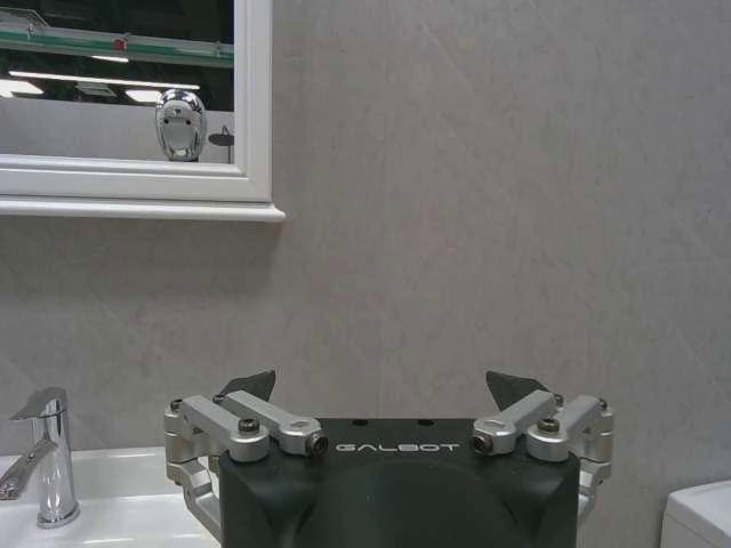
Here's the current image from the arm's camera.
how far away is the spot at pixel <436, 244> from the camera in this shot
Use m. around 0.776 m
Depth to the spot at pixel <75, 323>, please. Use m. around 0.681 m
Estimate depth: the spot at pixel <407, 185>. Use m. around 0.757 m
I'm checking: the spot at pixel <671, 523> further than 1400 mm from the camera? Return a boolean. false
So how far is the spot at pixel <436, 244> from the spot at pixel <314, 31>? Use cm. around 39.9 cm
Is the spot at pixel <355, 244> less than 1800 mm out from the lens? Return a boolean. true
